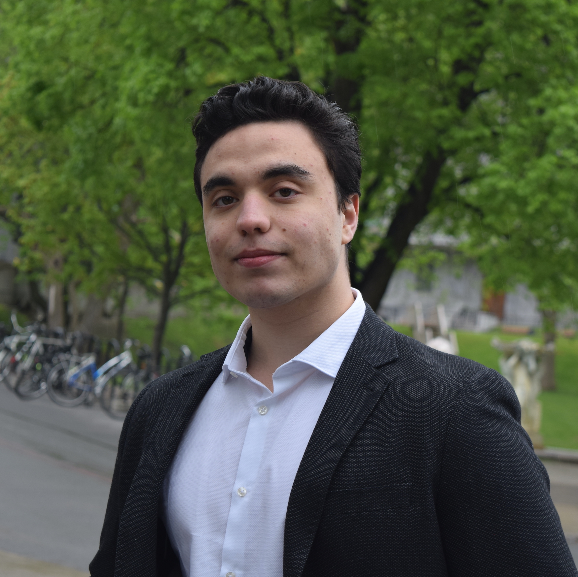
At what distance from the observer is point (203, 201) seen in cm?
172

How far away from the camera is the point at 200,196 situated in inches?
71.6

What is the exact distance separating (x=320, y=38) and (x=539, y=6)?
2708mm

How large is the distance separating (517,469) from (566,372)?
29.1 meters

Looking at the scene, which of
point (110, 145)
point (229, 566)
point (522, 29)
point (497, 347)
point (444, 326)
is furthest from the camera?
point (444, 326)

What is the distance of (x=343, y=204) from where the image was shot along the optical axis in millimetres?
1721

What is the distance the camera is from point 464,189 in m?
11.9

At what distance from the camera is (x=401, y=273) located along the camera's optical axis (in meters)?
40.6

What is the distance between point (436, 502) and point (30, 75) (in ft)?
35.6

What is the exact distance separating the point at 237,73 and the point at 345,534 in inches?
332

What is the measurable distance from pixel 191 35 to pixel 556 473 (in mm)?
9711

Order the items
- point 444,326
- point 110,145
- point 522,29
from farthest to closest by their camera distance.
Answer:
point 444,326
point 110,145
point 522,29

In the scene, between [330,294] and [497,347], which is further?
[497,347]

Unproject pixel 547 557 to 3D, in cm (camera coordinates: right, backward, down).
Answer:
(49, -129, 51)

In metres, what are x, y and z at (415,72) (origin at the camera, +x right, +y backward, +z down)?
(1.69, -9.09, -2.89)

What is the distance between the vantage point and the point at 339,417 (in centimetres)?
147

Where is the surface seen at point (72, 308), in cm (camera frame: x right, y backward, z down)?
(-655, -2059, 61)

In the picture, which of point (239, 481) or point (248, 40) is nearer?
point (239, 481)

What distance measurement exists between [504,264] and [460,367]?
9.28 m

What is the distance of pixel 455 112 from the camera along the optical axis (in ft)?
28.3

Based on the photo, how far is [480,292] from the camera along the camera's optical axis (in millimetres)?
43375

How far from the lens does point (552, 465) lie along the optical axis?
1316cm

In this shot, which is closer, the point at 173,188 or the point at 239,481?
the point at 239,481
